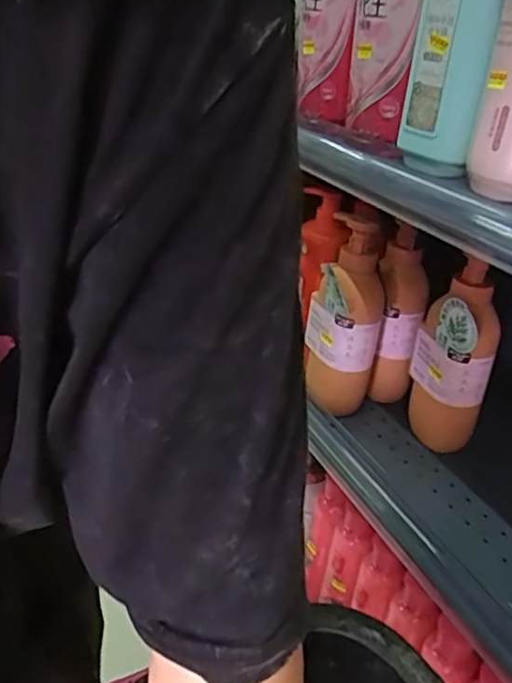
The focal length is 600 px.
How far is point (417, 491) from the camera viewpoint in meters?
0.66

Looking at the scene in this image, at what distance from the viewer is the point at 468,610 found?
0.56 metres

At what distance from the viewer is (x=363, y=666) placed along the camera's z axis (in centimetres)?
39.5

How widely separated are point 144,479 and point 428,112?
0.40m

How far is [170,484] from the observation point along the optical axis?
9.08 inches

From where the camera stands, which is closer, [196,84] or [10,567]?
[196,84]

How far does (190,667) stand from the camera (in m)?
0.26

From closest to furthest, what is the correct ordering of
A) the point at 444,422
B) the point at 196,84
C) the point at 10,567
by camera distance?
the point at 196,84, the point at 10,567, the point at 444,422

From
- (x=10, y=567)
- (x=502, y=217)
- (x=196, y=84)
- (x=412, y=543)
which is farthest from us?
(x=412, y=543)

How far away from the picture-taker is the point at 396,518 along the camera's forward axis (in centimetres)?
64.3

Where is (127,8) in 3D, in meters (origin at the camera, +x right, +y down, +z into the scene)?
(-0.034, -0.088, 0.156)

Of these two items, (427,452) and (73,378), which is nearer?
(73,378)

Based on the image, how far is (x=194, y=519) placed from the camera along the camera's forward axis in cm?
23.6

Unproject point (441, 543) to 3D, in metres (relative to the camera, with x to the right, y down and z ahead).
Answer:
(0.183, 0.199, 0.597)

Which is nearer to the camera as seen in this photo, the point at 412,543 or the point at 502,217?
the point at 502,217

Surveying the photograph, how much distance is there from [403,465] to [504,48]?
0.45 metres

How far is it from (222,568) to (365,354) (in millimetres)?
498

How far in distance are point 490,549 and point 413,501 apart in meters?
0.09

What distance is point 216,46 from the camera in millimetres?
164

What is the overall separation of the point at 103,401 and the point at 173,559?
70 mm

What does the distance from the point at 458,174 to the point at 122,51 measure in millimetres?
386

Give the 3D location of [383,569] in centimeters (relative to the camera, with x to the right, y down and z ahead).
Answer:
(15.3, 27.2, 73.2)

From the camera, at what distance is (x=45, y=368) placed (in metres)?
0.21
